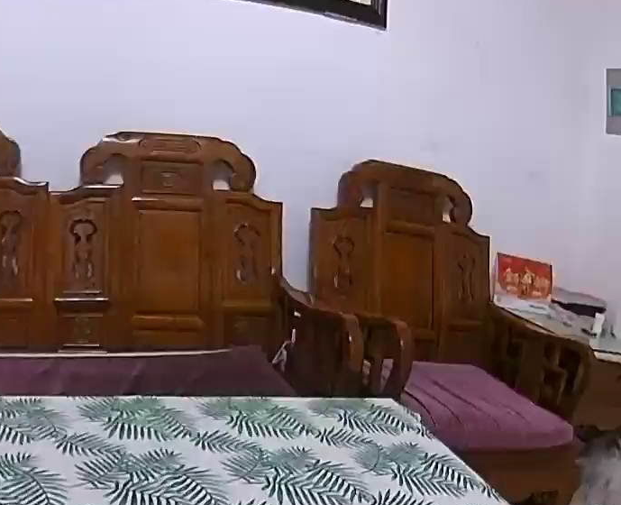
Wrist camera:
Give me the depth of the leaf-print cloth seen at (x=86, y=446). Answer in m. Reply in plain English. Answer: From where the picture was taken, the leaf-print cloth seen at (x=86, y=446) is about 0.73 m away.
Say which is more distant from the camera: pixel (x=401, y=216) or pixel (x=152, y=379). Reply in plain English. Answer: Between pixel (x=401, y=216) and pixel (x=152, y=379), the greater distance from the camera belongs to pixel (x=401, y=216).
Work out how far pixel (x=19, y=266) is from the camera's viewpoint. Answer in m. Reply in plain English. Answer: Pixel (x=19, y=266) appears at a camera distance of 1.45 m.
